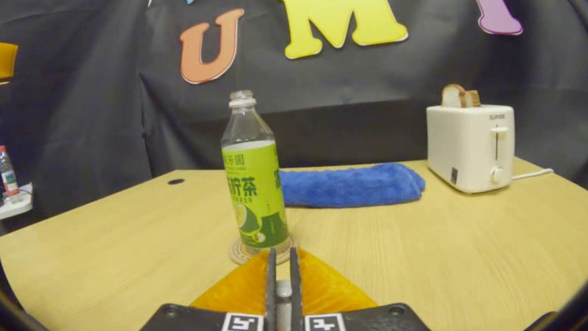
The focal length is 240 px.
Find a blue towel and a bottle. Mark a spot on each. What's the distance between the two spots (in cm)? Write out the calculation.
Blue towel: at (386, 184), depth ≈ 40.8 cm
Bottle: at (249, 143), depth ≈ 24.0 cm
Difference across the image ≈ 24.1 cm
Depth difference = 40.8 - 24.0 = 16.8 cm
Distance = sqrt(difference across the image^2 + depth difference^2) = sqrt(24.1^2 + 16.8^2) = 29.4 cm
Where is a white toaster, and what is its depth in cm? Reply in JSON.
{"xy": [470, 132], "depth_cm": 29.2}
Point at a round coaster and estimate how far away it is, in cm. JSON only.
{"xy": [239, 254], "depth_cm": 26.6}
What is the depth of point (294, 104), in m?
0.65
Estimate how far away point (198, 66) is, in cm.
79.8
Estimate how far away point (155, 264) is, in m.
0.24
